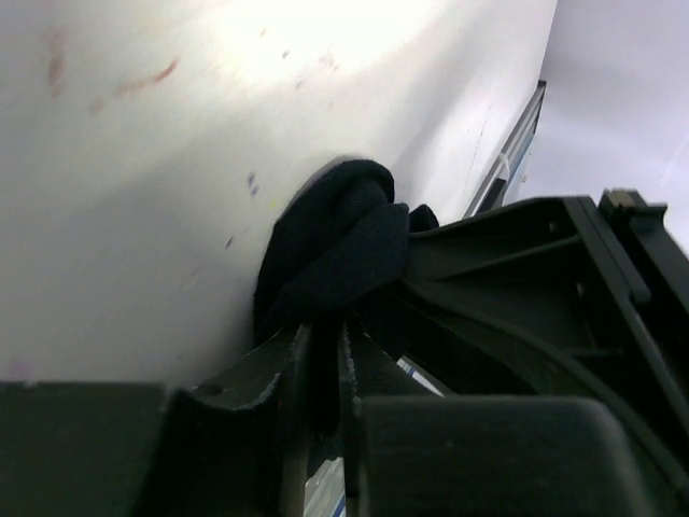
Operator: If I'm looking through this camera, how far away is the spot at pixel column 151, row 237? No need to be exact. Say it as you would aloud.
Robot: nine centimetres
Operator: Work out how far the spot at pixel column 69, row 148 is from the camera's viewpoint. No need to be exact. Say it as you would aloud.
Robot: seven centimetres
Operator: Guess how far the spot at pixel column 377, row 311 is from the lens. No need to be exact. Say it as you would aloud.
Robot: fifteen centimetres
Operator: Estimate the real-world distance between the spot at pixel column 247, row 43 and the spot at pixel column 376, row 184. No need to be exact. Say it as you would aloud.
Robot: seven centimetres
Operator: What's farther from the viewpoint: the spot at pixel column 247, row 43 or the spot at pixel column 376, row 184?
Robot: the spot at pixel column 376, row 184
